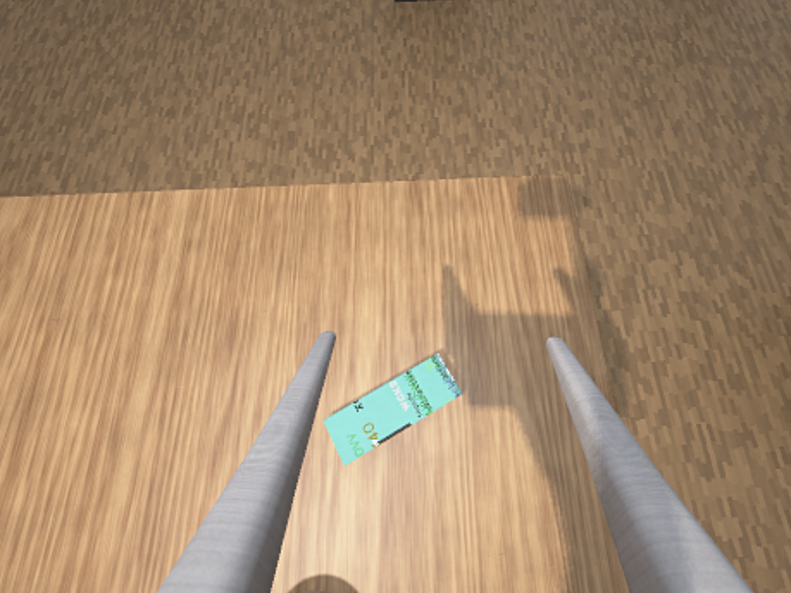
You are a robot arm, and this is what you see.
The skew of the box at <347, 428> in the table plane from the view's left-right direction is 29 deg.
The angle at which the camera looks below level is 71 deg.
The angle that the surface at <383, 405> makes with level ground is 0 deg.
